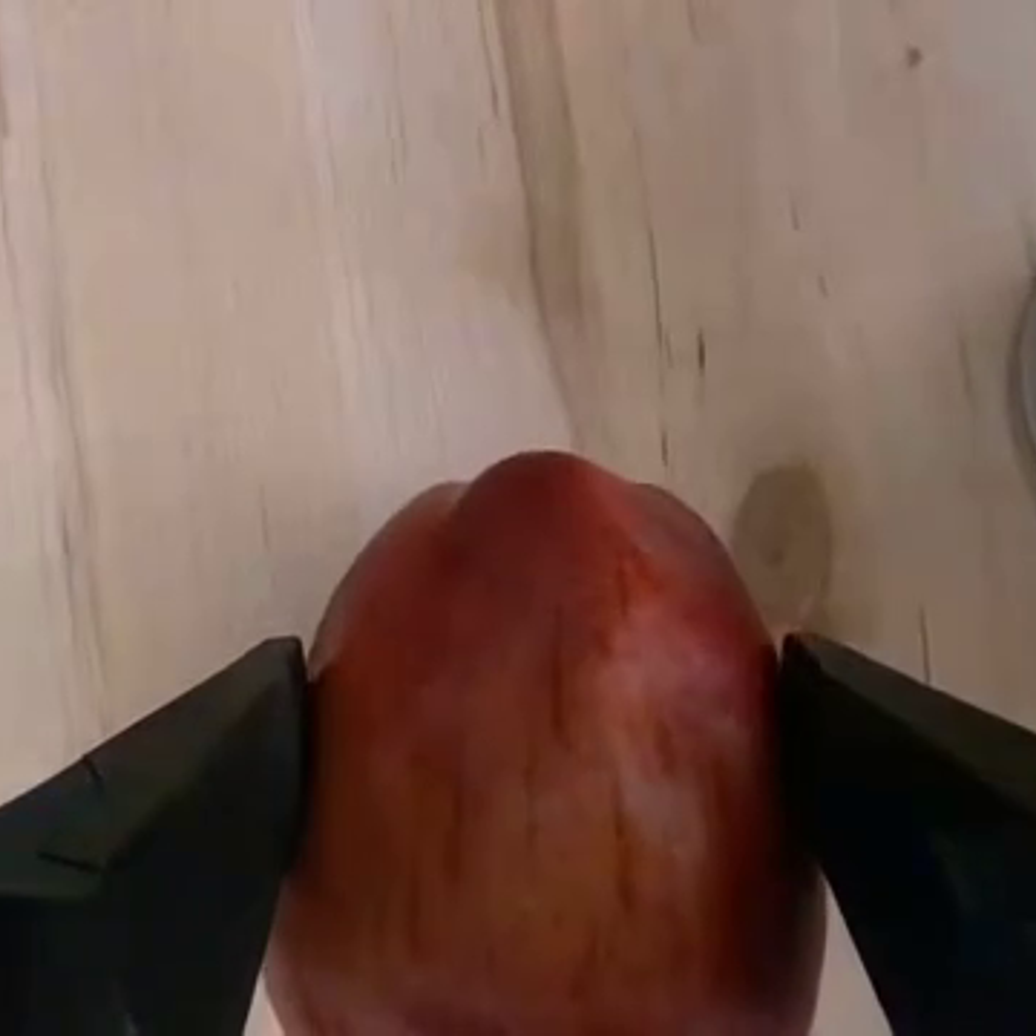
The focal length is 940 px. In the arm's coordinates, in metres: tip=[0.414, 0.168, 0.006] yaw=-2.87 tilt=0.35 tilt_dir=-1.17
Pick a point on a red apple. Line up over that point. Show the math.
Red apple: at (536, 752)
Going straight down, the gripper lands at: (559, 681)
Gap right in the picture ≈ -0.003 m
Gap up in the picture ≈ -0.001 m
Picture right, in the arm's axes = (cos(yaw), sin(yaw)) = (cos(-2.87), sin(-2.87)) = (-0.963, -0.268)
Picture up, in the arm's axes = (-sin(yaw), cos(yaw)) = (0.268, -0.963)
Move = gap right · picture right + gap up · picture up = -0.003 · (-0.963, -0.268) + (-0.001) · (0.268, -0.963) = (0.003, 0.002) m
Target = tip + move = (0.414, 0.168) + (0.003, 0.002) = (0.417, 0.170) m
Length of the move = √(0.003² + 0.002²) = 0.004 m
Lined up before the move (within 0.02 m)? 0.004 < 0.02, so yes
